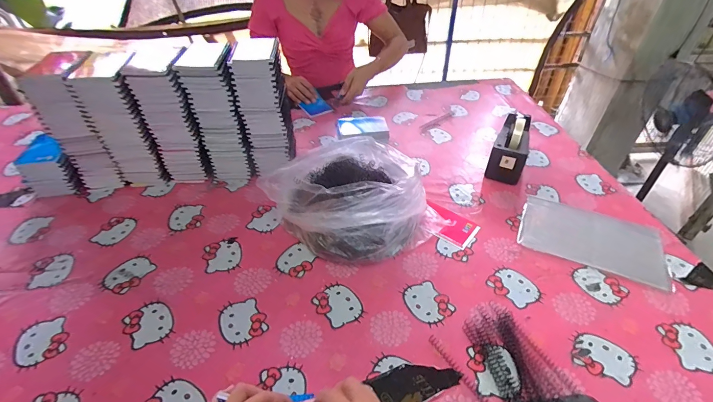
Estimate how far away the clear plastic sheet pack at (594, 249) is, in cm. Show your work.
Edges: (521, 219), (667, 266)
Actual size ≈ 31.5 cm
Apparent size = sqrt((667 - 521)^2 + (266 - 219)^2) = 153 px
Focal length ≈ 350 px
Distance = focal length * actual size / apparent size = 350 * 31.5 / 153 = 72.1 cm
